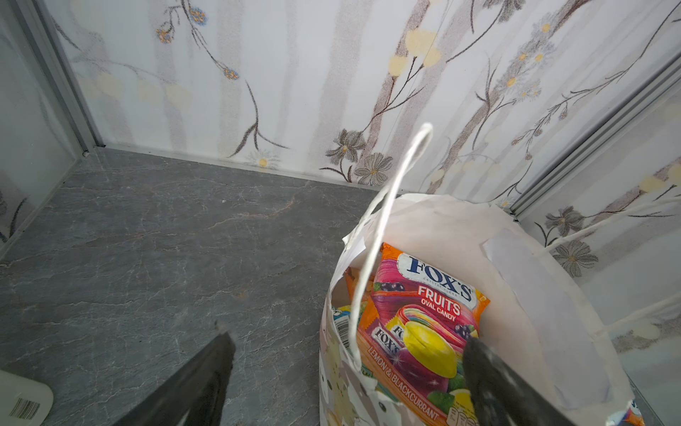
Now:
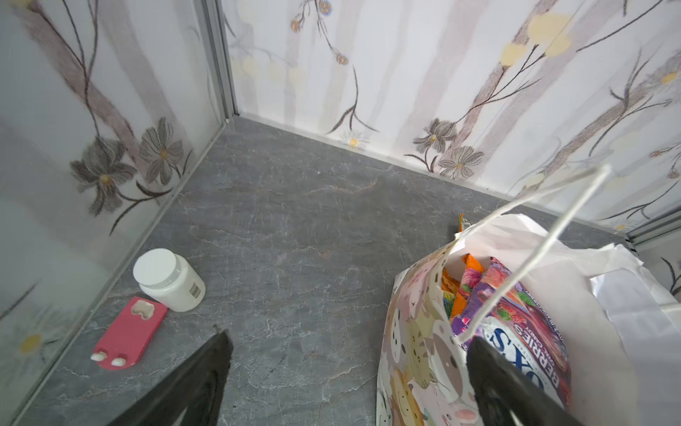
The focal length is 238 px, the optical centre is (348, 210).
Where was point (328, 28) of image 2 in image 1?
[207, 40]
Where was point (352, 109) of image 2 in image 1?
[254, 127]
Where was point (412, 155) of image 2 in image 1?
[327, 168]
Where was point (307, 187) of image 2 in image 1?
[210, 220]
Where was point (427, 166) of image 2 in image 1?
[344, 177]
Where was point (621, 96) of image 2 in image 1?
[484, 98]
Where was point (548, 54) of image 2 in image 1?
[426, 65]
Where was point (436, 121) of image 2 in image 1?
[344, 132]
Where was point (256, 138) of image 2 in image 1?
[133, 171]
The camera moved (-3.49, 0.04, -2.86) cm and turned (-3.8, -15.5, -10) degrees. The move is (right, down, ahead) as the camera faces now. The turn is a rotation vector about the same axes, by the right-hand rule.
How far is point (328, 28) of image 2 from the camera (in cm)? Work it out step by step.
Same point in image 1: (207, 40)
Lens distortion: small, but non-square pixels can throw off triangulation
Depth by eye: about 44.3 cm
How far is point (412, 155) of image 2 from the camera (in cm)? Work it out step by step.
Same point in image 1: (327, 168)
Lens distortion: small
Without the rotation = (327, 168) rotated by (3.8, 15.5, 10) degrees = (401, 153)
Disparity in x = 401 - 412 = -11 px
Pixels from centre = 401 - 348 = 53 px
Depth = (focal length * move right - pixels from centre * move ahead) / disparity = (238 * (-3.49) - 53 * (-2.86)) / (-11) = (-830.62 - (-151.58)) / (-11) = -679.04 / (-11) = 61.7 cm
